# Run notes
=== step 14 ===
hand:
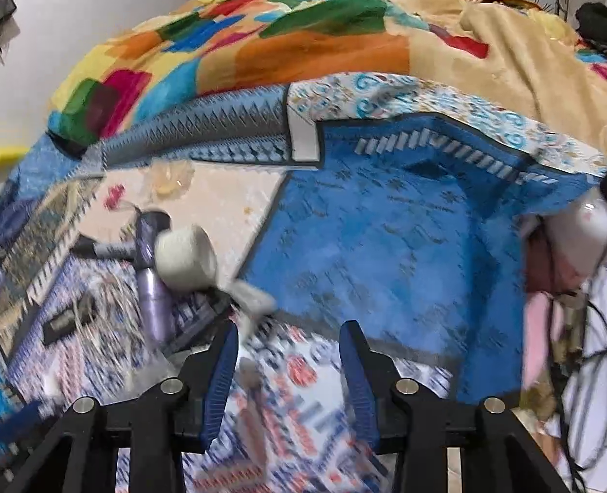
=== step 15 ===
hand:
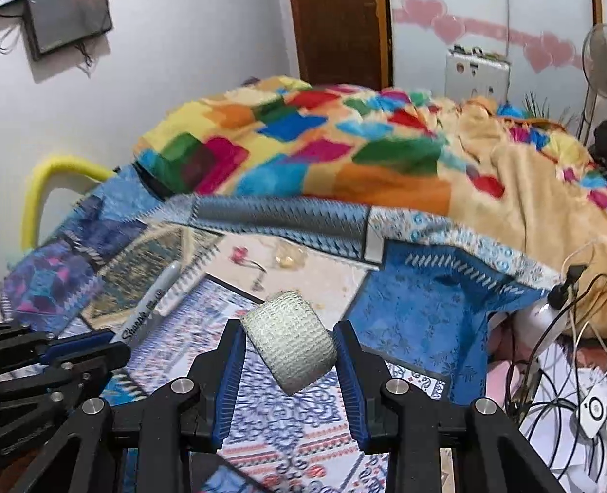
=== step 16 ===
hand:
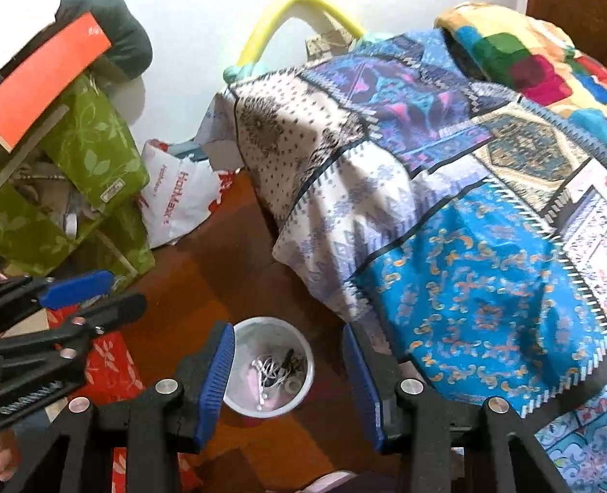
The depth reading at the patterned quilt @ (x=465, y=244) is 265 mm.
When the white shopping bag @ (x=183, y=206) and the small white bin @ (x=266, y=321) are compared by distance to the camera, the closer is the small white bin.
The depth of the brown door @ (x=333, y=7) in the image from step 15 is 1943 mm.
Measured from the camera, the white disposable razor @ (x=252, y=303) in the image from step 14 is 164 mm away.
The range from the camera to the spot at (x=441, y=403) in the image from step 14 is 67 mm.
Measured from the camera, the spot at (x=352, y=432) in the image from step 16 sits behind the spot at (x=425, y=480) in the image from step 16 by 520 mm.
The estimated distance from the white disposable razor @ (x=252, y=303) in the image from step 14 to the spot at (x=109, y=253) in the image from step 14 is 138 mm.
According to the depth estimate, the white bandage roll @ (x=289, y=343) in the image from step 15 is 110 mm from the camera.
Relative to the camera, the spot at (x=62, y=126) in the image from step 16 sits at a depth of 366 mm.
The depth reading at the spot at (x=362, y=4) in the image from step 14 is 267 mm.
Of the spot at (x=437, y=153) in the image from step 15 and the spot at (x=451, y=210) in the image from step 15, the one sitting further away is the spot at (x=437, y=153) in the image from step 15.
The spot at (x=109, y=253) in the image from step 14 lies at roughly 207 mm from the camera.
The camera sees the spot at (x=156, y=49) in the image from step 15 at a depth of 1191 mm.
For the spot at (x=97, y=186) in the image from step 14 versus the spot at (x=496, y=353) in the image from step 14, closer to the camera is the spot at (x=496, y=353) in the image from step 14.
